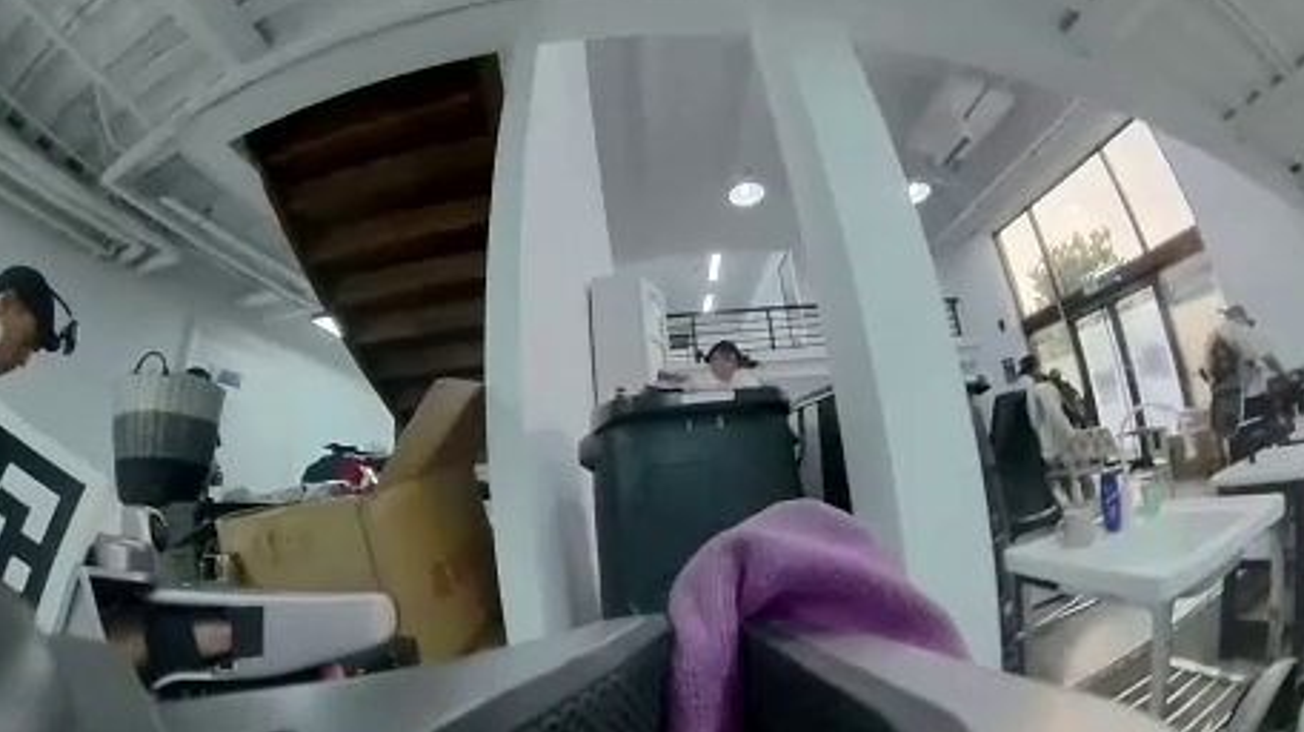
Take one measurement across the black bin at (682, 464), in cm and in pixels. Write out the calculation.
True span ~ 52.2 cm
Opposite edges: (596, 511), (799, 480)
Span in the image = sqrt((799 - 596)**2 + (511 - 480)**2) = 205 px
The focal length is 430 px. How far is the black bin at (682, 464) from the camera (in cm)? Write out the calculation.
Depth = focal length * true span / span in the image = 430 * 52.2 / 205 = 109.5 cm
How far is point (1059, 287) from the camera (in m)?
4.787
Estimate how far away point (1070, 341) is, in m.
4.770
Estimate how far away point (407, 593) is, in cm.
73.7
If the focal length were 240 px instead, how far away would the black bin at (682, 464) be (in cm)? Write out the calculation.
Depth = focal length * true span / span in the image = 240 * 52.2 / 205 = 61.1 cm
